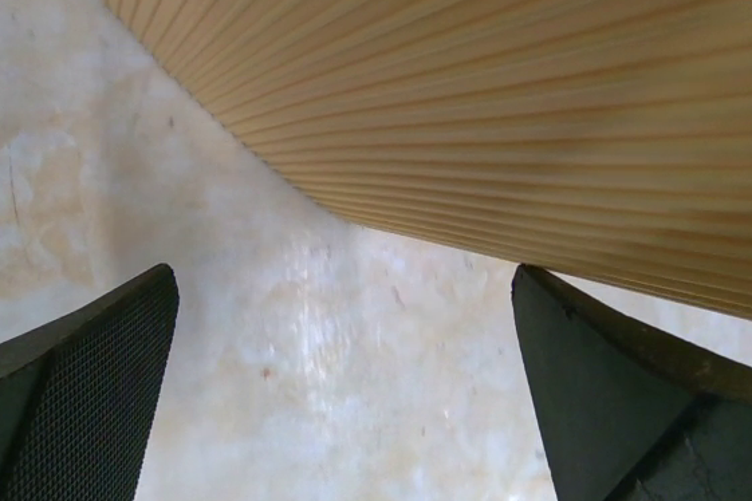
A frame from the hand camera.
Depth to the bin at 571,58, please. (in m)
0.08
